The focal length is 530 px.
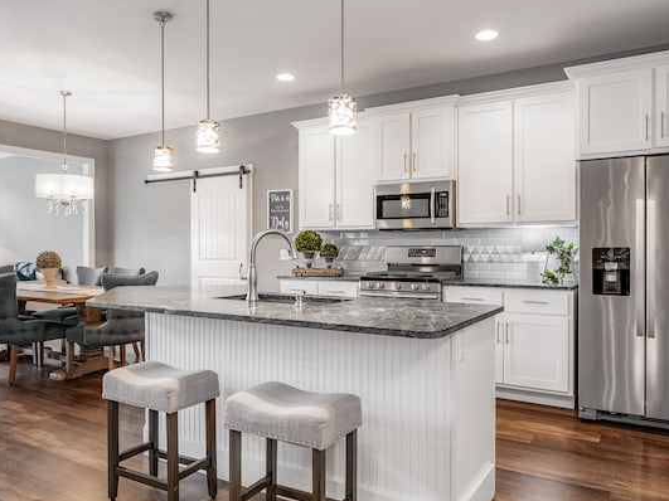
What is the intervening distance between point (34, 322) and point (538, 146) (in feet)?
15.1

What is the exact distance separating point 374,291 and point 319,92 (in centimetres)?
202

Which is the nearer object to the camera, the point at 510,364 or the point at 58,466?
the point at 58,466

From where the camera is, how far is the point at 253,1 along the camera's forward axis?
3238 mm

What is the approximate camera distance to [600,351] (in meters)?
3.56

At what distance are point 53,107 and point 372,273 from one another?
378cm

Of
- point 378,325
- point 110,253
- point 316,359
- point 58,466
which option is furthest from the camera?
point 110,253

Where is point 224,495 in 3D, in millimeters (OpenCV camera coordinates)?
(-526, 1178, 2523)

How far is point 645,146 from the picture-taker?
136 inches

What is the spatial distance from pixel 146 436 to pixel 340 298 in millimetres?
1326

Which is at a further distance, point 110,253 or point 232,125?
point 110,253

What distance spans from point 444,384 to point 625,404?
209cm

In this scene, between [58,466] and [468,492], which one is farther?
[58,466]

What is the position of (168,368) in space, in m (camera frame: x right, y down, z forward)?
(-0.79, 0.56, 2.50)

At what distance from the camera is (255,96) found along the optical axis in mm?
5170

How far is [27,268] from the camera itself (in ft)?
27.2

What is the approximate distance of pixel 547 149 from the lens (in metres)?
4.02

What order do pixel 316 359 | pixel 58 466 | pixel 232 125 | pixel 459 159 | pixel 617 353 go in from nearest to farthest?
pixel 316 359, pixel 58 466, pixel 617 353, pixel 459 159, pixel 232 125

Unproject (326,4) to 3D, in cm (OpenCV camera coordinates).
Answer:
(-5, -152, 326)

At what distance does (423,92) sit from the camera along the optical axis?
4820 mm

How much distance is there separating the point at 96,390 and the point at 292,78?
314 centimetres

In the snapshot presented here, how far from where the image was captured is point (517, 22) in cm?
348

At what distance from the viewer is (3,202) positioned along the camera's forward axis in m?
9.03
